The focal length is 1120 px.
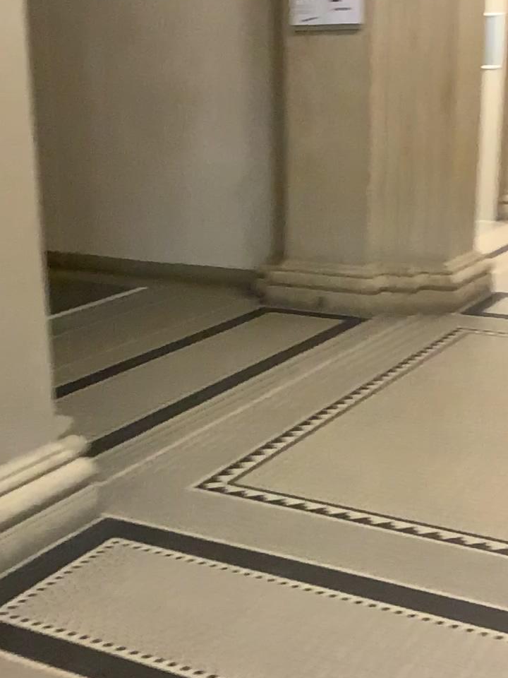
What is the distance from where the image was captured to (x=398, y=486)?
3.96 m

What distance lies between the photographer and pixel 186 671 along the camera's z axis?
2796 mm

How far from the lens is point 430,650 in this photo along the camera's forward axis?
2.89 m

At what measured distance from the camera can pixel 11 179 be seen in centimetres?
331

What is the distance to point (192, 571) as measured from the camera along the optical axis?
3343 mm

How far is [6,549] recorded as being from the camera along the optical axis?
133 inches

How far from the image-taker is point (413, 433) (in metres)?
4.46
